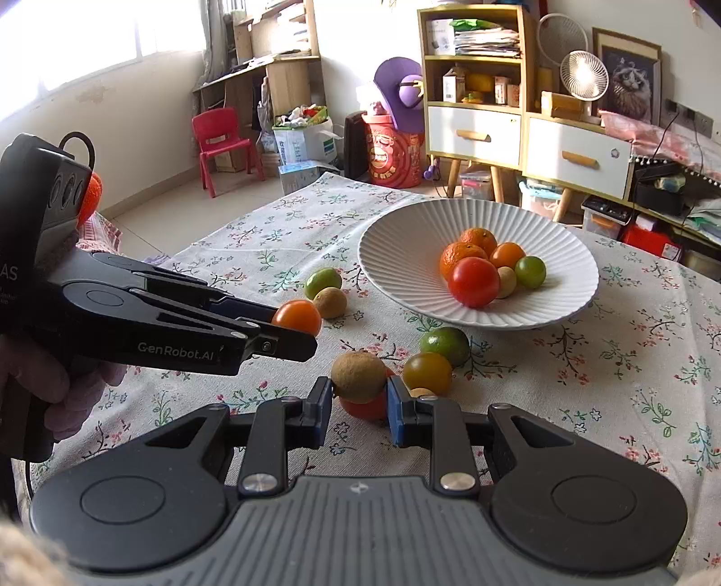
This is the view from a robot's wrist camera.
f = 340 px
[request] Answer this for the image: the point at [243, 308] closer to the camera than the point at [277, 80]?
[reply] Yes
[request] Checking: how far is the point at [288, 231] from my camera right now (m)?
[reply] 0.41
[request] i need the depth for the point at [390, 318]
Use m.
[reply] 0.27
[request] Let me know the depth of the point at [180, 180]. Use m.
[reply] 2.08
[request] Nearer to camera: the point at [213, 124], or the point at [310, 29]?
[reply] point at [310, 29]
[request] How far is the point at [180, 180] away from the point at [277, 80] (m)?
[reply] 1.11
